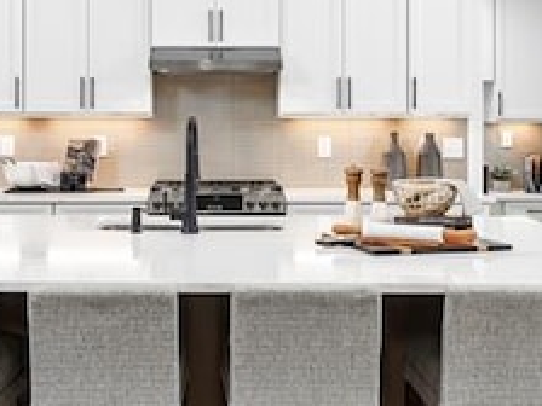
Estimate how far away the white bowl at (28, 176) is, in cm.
527.7
